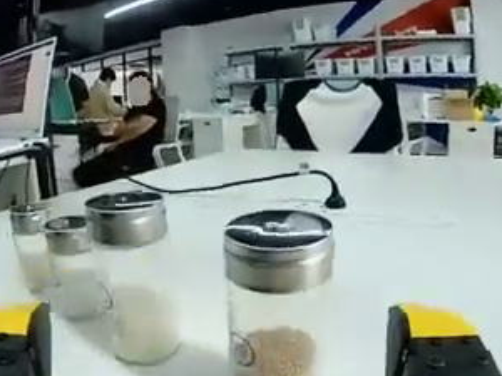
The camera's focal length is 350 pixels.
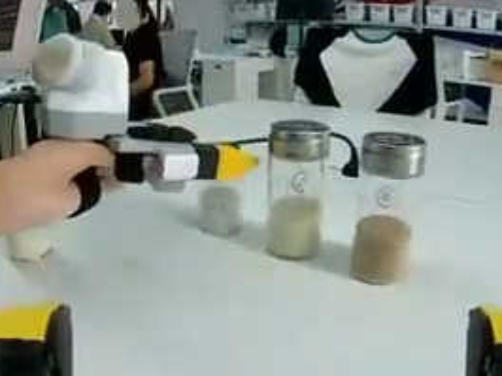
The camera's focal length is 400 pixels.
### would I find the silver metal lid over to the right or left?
Right

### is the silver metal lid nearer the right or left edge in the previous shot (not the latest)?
Left

